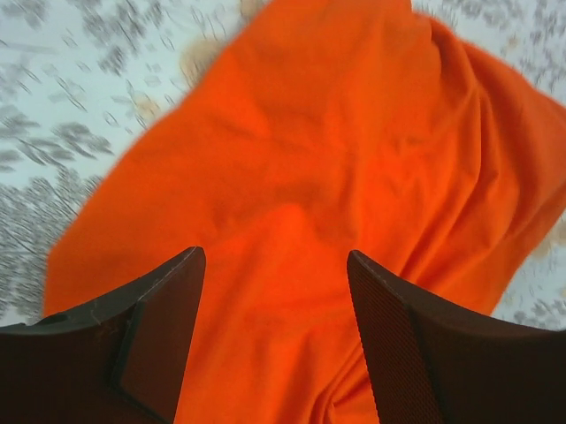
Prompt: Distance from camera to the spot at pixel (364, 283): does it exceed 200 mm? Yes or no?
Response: no

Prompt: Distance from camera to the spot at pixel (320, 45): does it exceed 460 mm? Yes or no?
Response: no

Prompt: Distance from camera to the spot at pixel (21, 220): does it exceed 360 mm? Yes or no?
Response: no

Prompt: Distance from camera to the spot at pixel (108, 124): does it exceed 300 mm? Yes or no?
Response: no

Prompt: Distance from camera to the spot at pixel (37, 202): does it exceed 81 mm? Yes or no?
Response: yes

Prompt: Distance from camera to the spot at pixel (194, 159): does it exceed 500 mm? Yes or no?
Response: no

